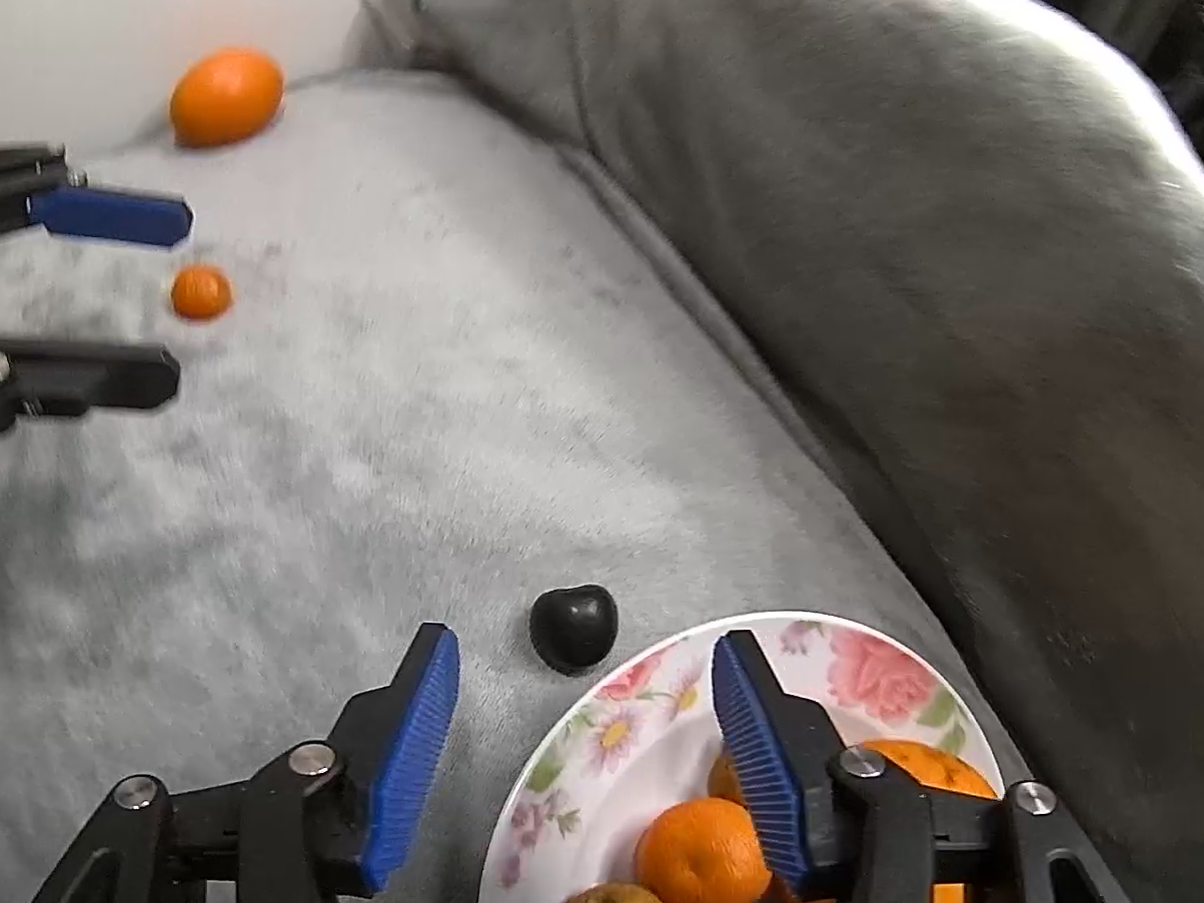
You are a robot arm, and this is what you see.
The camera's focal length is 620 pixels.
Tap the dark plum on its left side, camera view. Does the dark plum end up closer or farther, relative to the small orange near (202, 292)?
farther

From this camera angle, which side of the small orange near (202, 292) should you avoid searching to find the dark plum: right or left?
left

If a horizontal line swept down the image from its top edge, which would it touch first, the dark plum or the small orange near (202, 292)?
the small orange

